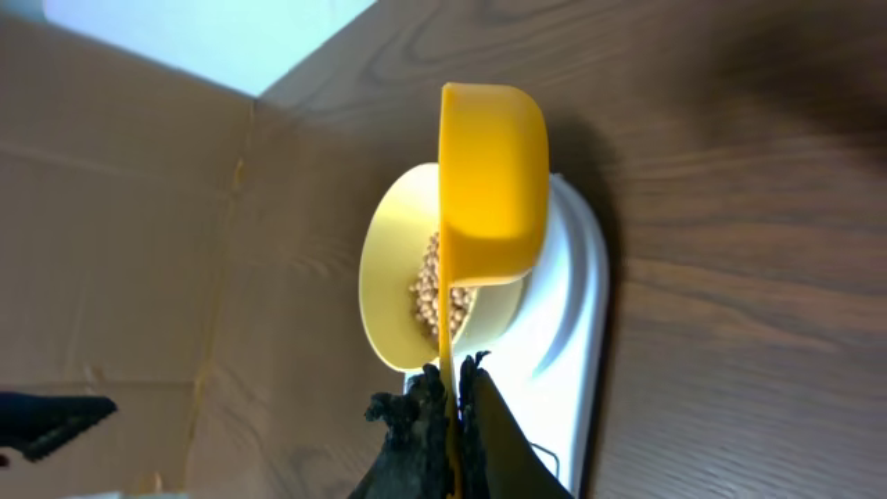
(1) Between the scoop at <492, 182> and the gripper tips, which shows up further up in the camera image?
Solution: the scoop at <492, 182>
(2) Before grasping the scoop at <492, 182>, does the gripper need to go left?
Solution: no
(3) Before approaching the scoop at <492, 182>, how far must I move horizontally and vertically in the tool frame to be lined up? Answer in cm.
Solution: right 1.3 / up 4.0
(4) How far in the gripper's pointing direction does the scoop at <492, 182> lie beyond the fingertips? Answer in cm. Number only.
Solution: 3.6
